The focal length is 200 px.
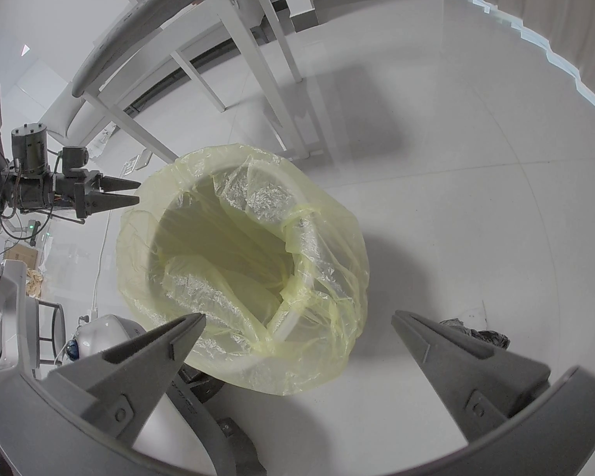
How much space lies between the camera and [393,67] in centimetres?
47.7

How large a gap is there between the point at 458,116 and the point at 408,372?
0.580 metres

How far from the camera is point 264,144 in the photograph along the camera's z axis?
0.550 m

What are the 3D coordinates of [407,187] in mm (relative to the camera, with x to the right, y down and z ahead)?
(226, -99, 376)

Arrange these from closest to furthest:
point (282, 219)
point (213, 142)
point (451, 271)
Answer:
point (282, 219), point (451, 271), point (213, 142)

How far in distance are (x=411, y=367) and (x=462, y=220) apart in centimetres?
28.5

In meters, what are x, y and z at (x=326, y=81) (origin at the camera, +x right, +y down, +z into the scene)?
(0.098, -0.514, 0.549)

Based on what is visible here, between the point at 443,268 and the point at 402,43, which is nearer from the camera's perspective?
the point at 443,268

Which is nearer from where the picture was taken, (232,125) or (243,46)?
(243,46)

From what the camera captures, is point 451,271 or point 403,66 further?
point 403,66

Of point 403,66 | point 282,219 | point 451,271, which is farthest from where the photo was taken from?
point 403,66

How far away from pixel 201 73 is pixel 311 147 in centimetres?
115.5

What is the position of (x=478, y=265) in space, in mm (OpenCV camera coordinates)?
(330, 58, 292)

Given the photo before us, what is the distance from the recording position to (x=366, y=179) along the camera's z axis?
411mm

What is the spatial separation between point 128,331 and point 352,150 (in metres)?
0.577

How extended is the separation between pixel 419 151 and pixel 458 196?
133 millimetres

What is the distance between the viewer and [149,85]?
3.055 ft

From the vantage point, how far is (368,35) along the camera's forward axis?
57.1 cm

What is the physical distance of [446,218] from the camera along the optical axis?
13.13 inches

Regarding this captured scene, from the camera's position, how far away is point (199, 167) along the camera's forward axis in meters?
0.219

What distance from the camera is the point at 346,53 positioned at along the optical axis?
569 millimetres

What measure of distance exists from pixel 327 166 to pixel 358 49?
1.914 ft

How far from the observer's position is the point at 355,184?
41.7cm
